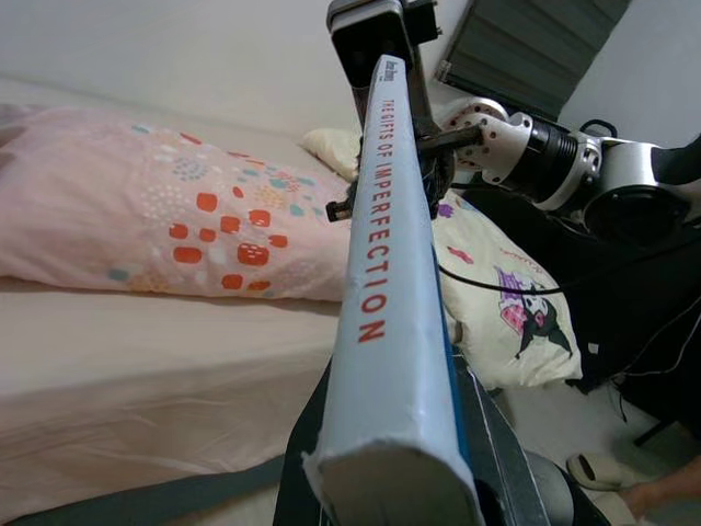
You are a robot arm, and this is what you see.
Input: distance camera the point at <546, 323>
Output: Around 1.003 metres.
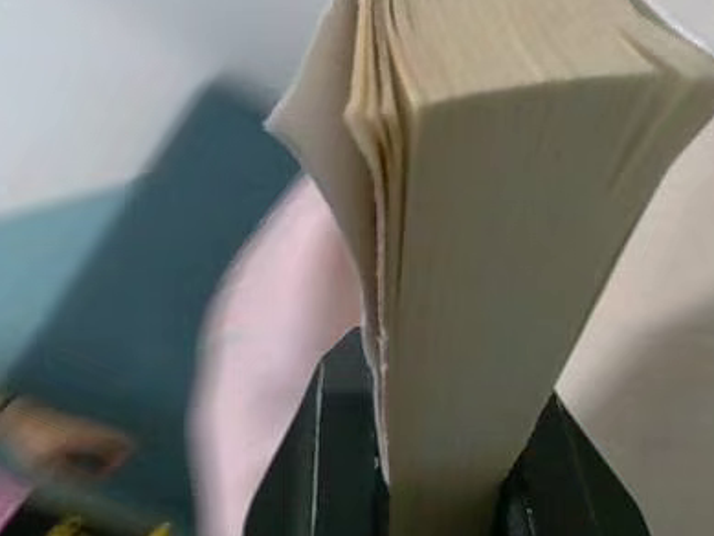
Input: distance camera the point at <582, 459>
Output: Around 0.072 metres.
